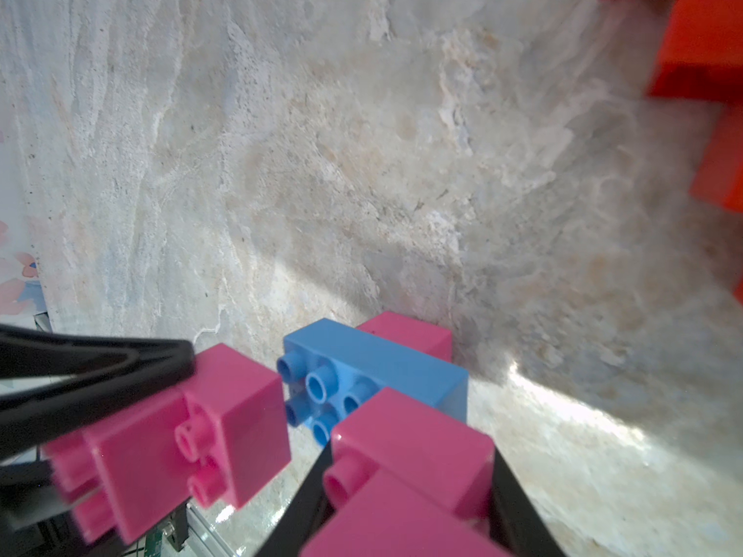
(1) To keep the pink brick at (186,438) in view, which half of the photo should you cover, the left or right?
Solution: Right.
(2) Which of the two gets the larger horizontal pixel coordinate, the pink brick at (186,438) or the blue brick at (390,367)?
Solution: The blue brick.
